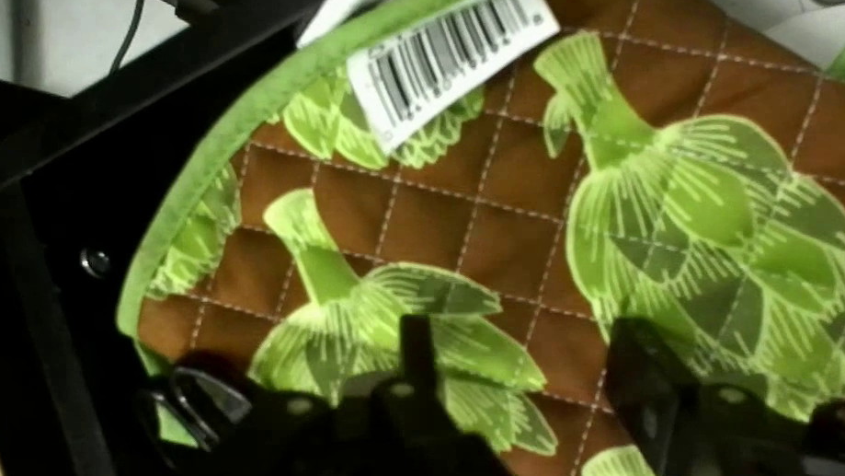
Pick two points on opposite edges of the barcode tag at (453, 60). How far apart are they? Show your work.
True size ≈ 2.0 cm
Endpoints: (426, 22), (474, 88)
Size in pixels = √((474 − 426)² + (88 − 22)²) = 82 px
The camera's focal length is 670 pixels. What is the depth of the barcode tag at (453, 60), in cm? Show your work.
Depth = focal length × true size / size in pixels = 670 × 2.0 / 82 = 16.3 cm
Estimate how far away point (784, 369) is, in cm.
14.9
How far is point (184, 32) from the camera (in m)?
0.182
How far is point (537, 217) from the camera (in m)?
0.164
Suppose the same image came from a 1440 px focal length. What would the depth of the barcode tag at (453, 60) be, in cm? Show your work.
Depth = focal length × true size / size in pixels = 1440 × 2.0 / 82 = 35.1 cm
